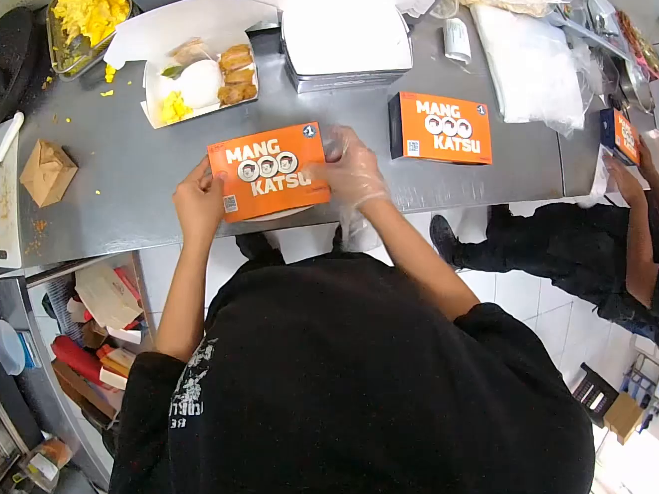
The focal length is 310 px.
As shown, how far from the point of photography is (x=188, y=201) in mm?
373

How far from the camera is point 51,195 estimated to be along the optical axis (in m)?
0.393

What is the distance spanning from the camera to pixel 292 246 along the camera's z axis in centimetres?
130.2

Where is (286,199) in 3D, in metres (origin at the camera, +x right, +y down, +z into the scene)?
(-0.064, -0.072, 0.456)

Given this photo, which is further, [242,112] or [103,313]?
[103,313]

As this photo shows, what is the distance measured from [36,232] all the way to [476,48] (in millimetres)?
1027

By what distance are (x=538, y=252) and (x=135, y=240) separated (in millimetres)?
1152

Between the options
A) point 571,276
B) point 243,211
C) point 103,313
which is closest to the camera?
point 243,211

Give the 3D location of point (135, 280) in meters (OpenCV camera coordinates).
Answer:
(-0.857, 0.151, 1.160)

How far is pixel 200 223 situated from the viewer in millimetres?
373

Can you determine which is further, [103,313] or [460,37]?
[103,313]

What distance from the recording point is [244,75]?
1.443 ft

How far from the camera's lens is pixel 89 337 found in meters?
1.113

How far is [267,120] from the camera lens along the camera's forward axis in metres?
0.490

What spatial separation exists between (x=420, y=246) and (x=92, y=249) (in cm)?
59.1

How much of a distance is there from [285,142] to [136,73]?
338mm

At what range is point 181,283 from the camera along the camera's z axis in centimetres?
35.9

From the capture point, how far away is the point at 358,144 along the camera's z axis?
1.328 feet

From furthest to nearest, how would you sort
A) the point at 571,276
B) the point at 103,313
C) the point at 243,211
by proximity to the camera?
the point at 103,313
the point at 571,276
the point at 243,211

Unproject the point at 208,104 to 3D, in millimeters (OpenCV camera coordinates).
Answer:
(-196, -237, 439)

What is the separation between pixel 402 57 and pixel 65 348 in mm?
1764

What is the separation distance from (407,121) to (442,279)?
9.84 inches
